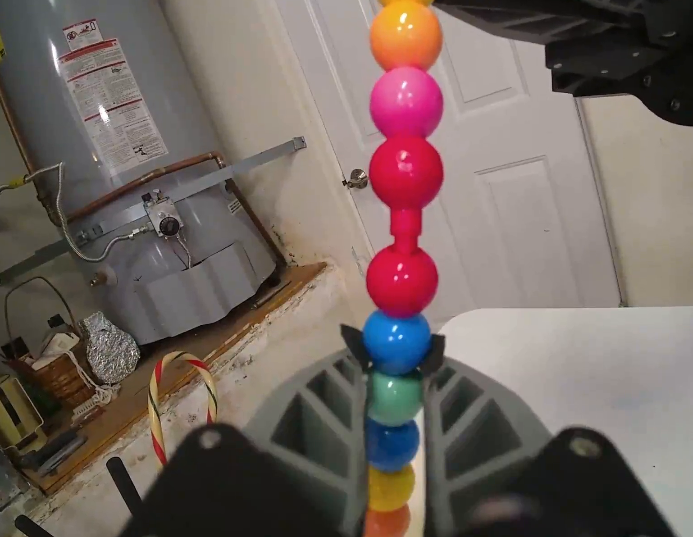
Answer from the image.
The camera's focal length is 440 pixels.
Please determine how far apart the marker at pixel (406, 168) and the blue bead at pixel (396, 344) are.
Close to 4.8 centimeters.
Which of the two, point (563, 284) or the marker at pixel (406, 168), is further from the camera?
That would be point (563, 284).
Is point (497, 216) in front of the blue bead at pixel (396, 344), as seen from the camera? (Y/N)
N
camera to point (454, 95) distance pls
Estimated at 119.6 centimeters.
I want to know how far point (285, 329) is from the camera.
Somewhere near 149.2 centimeters.
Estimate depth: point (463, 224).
The depth is 137.7 centimeters.
